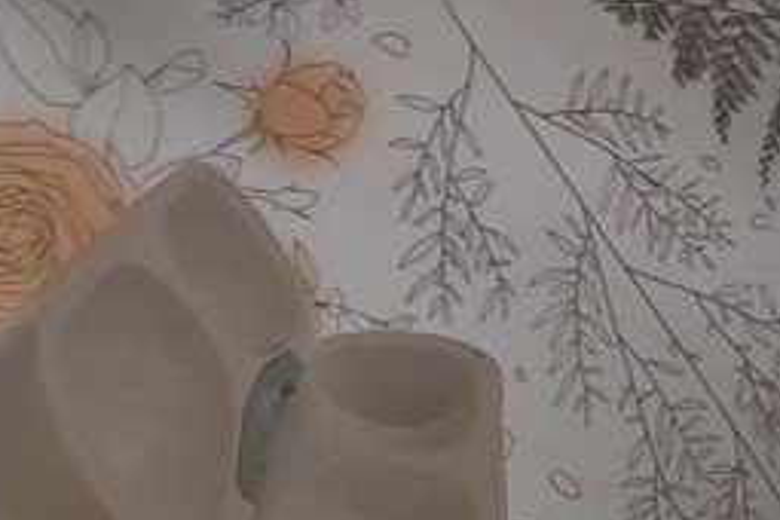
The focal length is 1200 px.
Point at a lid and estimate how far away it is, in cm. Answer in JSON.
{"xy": [114, 414], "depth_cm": 7.9}
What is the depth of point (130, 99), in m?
0.210
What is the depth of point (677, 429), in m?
0.243
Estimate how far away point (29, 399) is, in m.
0.071
